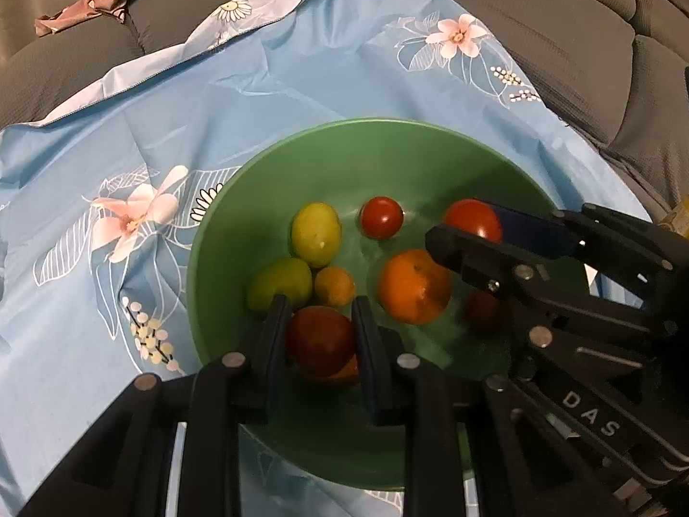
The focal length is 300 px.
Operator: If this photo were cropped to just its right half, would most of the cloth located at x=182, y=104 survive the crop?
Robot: no
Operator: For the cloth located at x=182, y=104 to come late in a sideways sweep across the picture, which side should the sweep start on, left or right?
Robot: right
